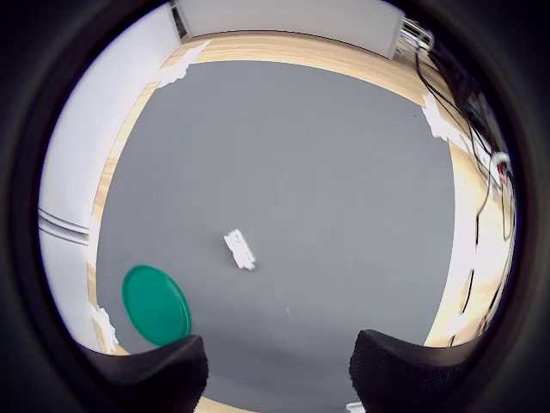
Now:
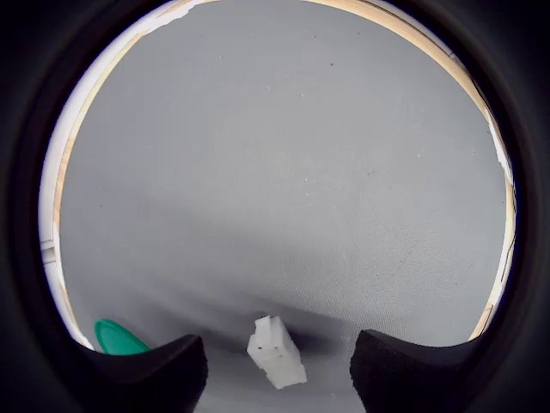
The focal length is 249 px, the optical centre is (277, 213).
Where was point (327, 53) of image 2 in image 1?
[266, 109]
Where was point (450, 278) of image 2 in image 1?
[356, 219]
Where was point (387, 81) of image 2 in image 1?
[299, 116]
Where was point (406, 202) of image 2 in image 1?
[304, 176]
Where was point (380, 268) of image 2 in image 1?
[292, 209]
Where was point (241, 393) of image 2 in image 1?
[224, 303]
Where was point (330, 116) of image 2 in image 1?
[264, 143]
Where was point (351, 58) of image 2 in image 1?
[279, 108]
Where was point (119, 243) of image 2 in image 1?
[163, 210]
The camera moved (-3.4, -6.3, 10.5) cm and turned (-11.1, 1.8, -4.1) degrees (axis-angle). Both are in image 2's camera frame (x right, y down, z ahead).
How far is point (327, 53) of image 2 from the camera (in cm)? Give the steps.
In image 1: (266, 109)
Lens distortion: too large to triangulate
Depth by eye ≈ 9.0 cm
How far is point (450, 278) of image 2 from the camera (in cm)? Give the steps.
In image 1: (356, 219)
Lens distortion: too large to triangulate
Depth by eye ≈ 8.7 cm
